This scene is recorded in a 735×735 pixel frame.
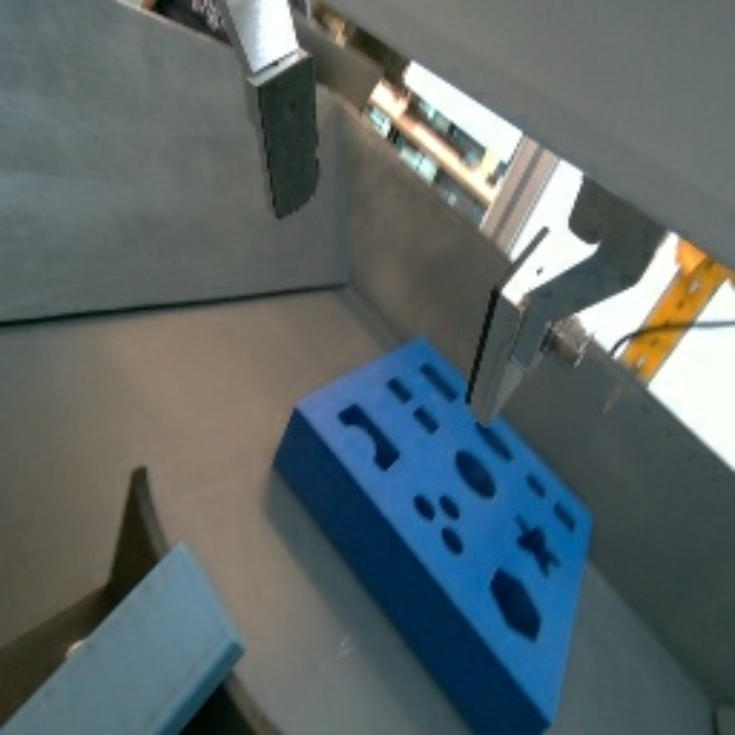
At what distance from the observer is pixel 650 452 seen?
1.551 ft

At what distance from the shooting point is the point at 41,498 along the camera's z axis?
257 millimetres

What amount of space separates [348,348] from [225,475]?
0.765ft

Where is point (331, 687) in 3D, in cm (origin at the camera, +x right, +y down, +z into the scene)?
(-1.7, 14.7, 27.2)

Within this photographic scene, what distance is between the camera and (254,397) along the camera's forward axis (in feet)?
1.315

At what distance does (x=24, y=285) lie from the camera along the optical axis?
322mm

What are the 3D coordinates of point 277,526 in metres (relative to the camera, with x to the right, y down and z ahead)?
(-0.060, 0.087, 0.326)

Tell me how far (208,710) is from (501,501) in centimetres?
27.5

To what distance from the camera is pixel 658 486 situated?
1.536 feet

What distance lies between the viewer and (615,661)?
41.6 cm

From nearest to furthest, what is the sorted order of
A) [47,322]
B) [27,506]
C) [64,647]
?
[64,647] < [27,506] < [47,322]

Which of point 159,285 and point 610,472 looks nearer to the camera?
point 159,285

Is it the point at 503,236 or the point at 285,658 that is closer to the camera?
the point at 285,658

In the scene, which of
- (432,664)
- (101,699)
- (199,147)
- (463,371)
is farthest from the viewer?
(463,371)

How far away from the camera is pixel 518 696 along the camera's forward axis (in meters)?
0.277

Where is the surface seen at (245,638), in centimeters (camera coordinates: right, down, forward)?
(-6.8, 12.1, 26.5)

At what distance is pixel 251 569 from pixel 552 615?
0.220 metres

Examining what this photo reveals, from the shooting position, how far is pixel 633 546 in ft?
1.566

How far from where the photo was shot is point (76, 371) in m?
0.322

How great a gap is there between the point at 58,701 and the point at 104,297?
26.7 centimetres

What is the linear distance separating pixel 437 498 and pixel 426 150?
2050 mm

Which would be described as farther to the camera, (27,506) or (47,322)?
(47,322)

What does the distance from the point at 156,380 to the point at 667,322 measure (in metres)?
0.526
